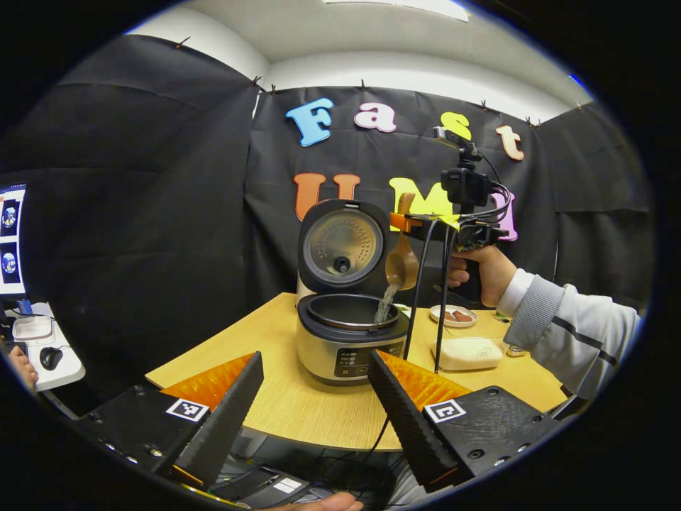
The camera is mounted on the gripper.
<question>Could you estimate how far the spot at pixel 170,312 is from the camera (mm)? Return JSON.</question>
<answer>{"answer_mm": 685}</answer>
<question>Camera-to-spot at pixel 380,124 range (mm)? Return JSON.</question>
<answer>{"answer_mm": 995}</answer>
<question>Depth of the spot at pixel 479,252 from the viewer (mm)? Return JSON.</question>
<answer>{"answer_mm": 257}</answer>
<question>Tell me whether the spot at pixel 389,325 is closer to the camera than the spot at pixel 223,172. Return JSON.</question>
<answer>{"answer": true}</answer>
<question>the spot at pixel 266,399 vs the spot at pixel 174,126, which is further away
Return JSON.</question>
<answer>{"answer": "spot at pixel 174,126"}</answer>
